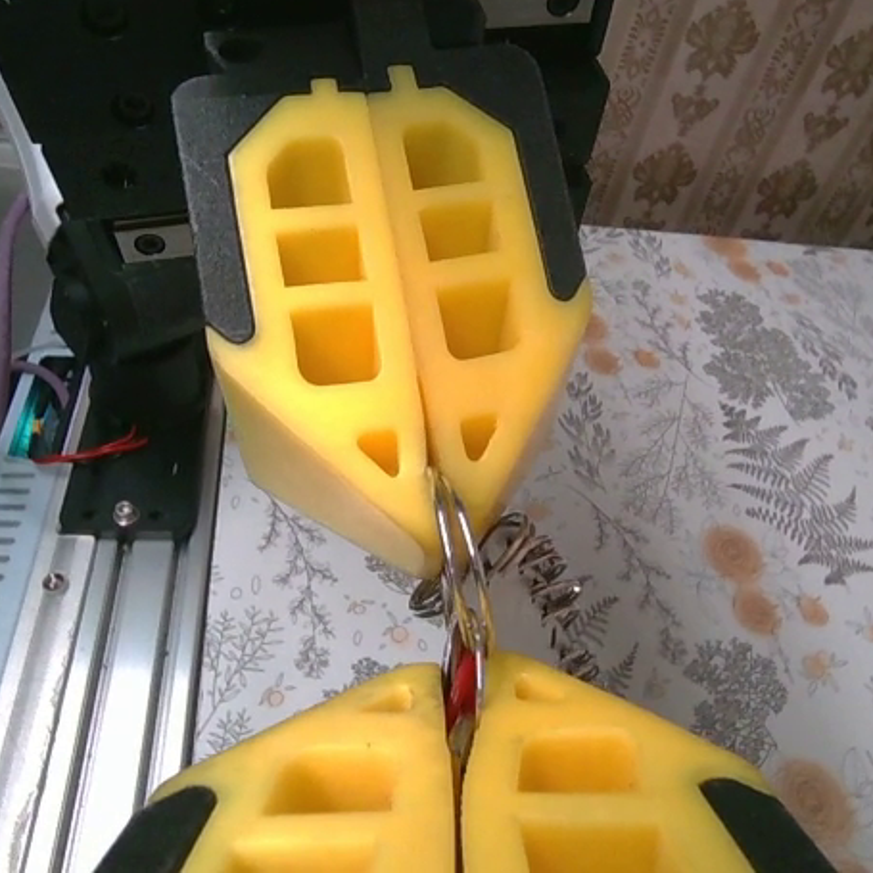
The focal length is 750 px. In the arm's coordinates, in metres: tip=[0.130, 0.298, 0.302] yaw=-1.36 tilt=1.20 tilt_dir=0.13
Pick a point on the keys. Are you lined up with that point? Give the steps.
Keys: pixel (455, 684)
Spot straight below the gripper: (454, 697)
Error right in the image ≈ -0.003 m
Error up in the image ≈ -0.003 m
Image right, in the arm's axes = (cos(yaw), sin(yaw)) = (cos(-1.36), sin(-1.36)) = (0.209, -0.978)
Image up, in the arm's axes = (-sin(yaw), cos(yaw)) = (0.978, 0.209)
Move = error right × image right + error up × image up = -0.003 × (0.209, -0.978) + (-0.003) × (0.978, 0.209) = (-0.004, 0.002) m
New position = tip + move = (0.130, 0.298) + (-0.004, 0.002) = (0.126, 0.300) m
Distance to move = √((-0.004)² + 0.002²) = 0.004 m
Lined up (within 0.02 m)? 0.004 < 0.02, so yes
